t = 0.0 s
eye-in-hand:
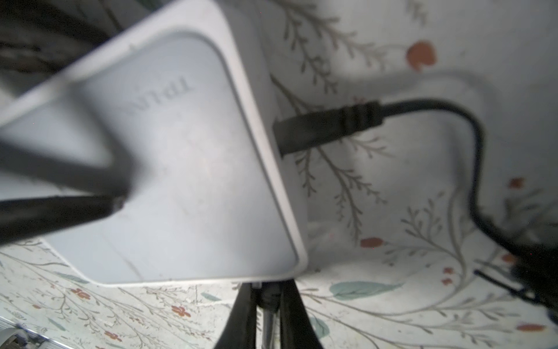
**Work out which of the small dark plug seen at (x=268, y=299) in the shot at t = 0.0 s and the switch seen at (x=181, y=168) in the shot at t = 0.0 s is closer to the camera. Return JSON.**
{"result": "switch"}

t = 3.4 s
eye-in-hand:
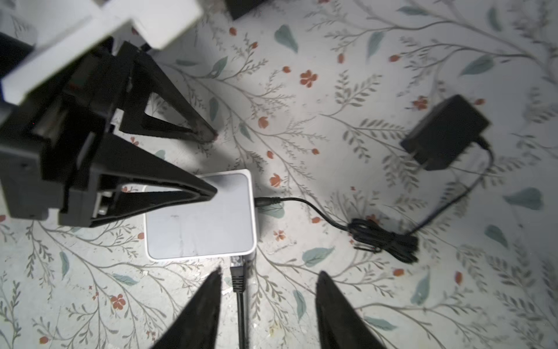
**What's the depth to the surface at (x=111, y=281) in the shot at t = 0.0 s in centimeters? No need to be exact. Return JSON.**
{"result_cm": 8}

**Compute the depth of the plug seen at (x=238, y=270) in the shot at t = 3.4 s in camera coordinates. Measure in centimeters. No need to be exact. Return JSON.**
{"result_cm": 18}

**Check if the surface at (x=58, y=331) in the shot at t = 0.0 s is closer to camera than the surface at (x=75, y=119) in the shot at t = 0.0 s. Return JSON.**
{"result": false}

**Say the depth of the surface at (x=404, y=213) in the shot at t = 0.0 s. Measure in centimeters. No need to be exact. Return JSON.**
{"result_cm": 7}

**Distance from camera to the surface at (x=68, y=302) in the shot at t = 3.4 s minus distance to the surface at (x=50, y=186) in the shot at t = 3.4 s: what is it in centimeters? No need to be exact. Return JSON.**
{"result_cm": 11}

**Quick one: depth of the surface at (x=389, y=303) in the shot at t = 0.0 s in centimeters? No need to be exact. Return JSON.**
{"result_cm": 9}

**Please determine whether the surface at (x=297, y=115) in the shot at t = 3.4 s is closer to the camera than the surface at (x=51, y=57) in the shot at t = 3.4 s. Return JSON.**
{"result": false}

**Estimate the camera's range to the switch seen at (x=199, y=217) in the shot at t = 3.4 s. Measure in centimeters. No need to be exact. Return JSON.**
{"result_cm": 18}

